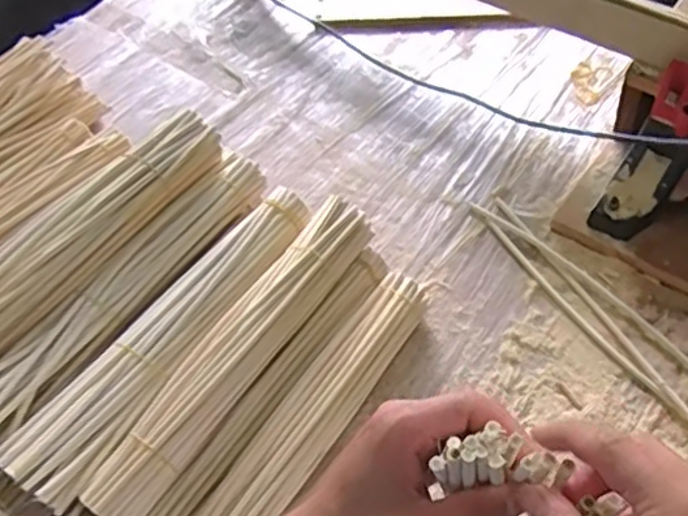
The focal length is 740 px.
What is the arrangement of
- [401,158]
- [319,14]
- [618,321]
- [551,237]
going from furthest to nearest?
[319,14], [401,158], [551,237], [618,321]

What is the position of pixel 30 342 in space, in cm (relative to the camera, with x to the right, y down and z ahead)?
(-30.5, 8.3, 76.2)

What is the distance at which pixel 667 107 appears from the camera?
0.80 metres

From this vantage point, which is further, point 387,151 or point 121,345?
point 387,151

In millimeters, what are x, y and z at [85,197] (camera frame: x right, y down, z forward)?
(-269, -63, 814)

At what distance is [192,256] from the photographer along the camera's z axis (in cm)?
83.2

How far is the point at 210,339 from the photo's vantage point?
2.479 feet

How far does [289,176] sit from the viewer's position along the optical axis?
994mm

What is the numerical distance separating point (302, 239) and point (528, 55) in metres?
0.48

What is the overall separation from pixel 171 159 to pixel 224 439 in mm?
306

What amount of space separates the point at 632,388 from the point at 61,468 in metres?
0.56

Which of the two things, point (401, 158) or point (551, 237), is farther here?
point (401, 158)

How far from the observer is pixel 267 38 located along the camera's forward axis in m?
1.15

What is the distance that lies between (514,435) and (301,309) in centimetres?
43.8

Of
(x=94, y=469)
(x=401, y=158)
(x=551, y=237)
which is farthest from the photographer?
(x=401, y=158)

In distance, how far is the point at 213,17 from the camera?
1195 millimetres

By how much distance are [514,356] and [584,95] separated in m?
0.41

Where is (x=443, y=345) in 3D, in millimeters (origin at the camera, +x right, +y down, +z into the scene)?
(110, 97, 804)

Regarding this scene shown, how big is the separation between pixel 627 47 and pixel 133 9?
80.2 centimetres

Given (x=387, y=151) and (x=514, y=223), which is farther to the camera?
(x=387, y=151)

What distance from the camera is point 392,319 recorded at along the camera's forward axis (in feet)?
2.57

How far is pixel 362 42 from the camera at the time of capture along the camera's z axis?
43.70 inches

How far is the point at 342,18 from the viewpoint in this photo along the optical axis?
1.15 meters
